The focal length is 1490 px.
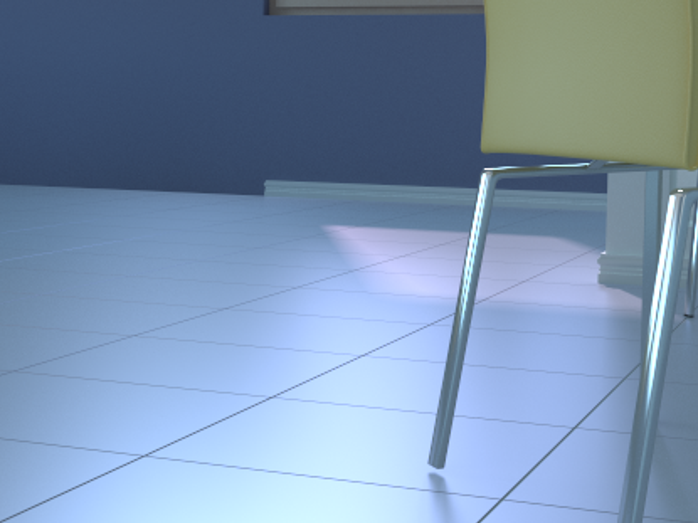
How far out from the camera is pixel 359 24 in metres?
5.70

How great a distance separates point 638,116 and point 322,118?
14.9ft

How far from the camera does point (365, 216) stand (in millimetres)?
4974

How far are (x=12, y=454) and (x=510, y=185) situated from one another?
13.5 feet

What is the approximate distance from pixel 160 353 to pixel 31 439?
0.58 meters

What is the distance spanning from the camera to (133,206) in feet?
17.1

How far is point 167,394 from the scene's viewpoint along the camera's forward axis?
1.93m

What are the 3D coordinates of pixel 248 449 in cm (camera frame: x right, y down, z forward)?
(-11, 20, 164)

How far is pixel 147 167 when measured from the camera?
19.9 ft

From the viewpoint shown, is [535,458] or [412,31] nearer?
[535,458]

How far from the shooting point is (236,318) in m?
2.60

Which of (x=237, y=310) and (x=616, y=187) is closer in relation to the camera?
(x=237, y=310)

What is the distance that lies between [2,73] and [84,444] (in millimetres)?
4868

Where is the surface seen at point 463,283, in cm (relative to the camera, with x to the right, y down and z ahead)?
(12, 2, 156)

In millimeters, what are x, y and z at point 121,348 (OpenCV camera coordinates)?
(-345, 132, 2259)

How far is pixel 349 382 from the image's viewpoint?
80.3 inches

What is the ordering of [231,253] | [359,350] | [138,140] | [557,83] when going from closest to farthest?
[557,83]
[359,350]
[231,253]
[138,140]

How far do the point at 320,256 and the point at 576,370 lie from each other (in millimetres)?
1547

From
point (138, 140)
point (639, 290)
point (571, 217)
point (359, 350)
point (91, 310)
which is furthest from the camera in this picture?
point (138, 140)

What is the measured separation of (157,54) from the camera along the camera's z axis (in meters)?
6.00

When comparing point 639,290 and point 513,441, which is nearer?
point 513,441

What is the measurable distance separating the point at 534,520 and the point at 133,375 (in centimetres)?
80

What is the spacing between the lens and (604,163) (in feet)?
5.15
